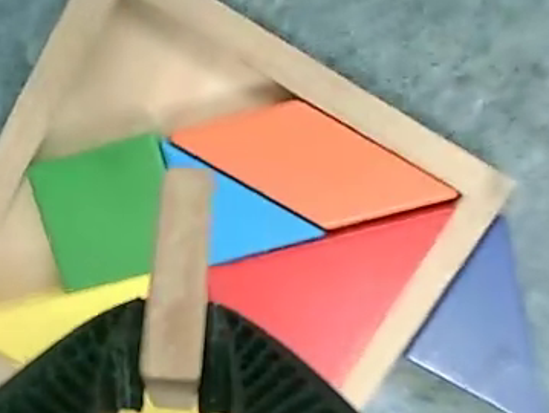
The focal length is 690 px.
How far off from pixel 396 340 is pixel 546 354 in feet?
0.15

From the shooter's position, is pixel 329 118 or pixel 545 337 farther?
pixel 545 337

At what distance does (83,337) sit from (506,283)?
120 millimetres

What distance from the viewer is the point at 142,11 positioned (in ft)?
0.56

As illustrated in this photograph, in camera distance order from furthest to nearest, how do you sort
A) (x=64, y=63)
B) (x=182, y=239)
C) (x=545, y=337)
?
(x=545, y=337) > (x=64, y=63) > (x=182, y=239)

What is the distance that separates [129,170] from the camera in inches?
6.90

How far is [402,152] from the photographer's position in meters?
0.18

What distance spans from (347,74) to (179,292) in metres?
0.09

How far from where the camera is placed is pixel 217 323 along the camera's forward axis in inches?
4.71

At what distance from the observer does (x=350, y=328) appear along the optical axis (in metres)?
0.19

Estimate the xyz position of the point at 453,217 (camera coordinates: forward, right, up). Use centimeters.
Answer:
(18.2, 4.6, -0.3)

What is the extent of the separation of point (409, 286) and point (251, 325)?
76 mm

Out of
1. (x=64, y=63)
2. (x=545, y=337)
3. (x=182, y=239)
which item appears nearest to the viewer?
(x=182, y=239)

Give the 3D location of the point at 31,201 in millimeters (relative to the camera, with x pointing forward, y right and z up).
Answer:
(181, -65, 1)

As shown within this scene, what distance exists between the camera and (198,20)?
0.17 m

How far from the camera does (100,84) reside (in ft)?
0.58

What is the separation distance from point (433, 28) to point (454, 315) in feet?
0.25

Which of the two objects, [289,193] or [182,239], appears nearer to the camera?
[182,239]

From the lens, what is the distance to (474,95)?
7.32 inches

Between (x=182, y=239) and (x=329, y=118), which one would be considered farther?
(x=329, y=118)

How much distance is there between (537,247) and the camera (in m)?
0.20

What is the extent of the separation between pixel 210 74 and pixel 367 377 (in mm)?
91

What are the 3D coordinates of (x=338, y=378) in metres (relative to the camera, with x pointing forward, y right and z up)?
(0.190, 0.017, -0.046)
